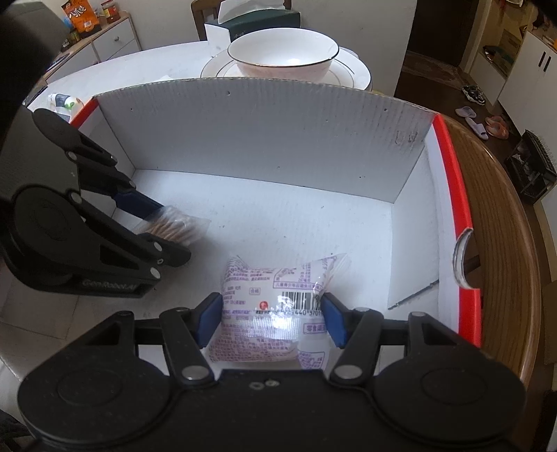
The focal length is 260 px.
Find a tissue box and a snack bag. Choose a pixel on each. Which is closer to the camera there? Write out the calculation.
Tissue box: at (221, 35), depth ≈ 31.1 cm
Snack bag: at (273, 319), depth ≈ 12.2 cm
Comparison: 12.2 < 31.1
Closer to the camera: snack bag
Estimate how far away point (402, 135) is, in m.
0.15
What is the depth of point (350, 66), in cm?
26.2
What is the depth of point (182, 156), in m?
0.23
